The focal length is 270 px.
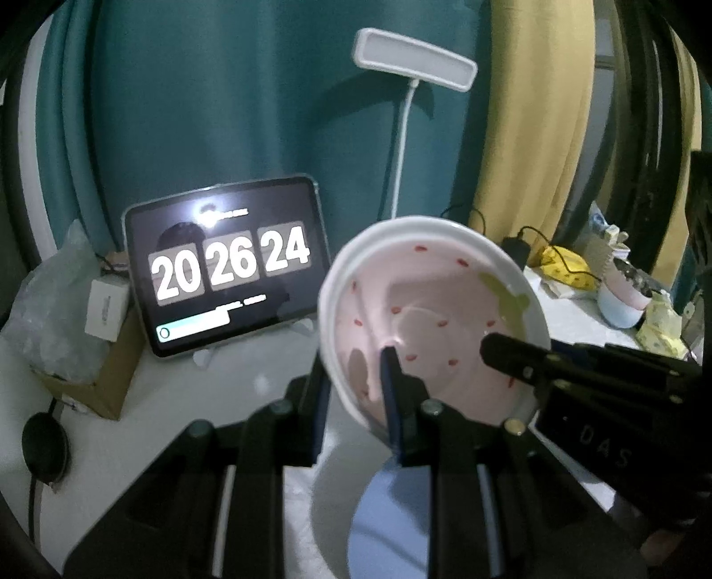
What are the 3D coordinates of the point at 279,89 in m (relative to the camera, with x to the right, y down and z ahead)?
(-0.097, -0.255, 0.277)

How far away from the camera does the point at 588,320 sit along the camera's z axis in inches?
14.55

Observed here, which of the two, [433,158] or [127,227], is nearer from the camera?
[127,227]

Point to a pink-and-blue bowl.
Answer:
(623, 299)

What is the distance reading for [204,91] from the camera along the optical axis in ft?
0.772

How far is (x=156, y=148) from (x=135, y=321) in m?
0.223

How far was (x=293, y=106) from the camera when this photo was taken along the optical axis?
0.292 meters

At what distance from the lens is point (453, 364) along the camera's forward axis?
15.7 cm

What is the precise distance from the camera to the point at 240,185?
291mm

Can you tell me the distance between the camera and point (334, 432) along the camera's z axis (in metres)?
0.227

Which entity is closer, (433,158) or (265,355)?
(265,355)

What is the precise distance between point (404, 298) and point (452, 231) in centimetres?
5.0

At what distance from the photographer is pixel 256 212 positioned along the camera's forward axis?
0.303 meters

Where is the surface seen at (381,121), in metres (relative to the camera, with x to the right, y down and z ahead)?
(0.033, -0.204, 0.292)

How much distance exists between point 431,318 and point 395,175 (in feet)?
0.731

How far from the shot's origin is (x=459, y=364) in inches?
6.15

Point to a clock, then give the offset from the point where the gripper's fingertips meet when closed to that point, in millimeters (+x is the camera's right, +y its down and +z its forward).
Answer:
(227, 272), offset (-144, -52, 159)

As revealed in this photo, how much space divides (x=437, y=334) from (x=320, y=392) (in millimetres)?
99

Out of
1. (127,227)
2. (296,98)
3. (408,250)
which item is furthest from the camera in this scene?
(296,98)
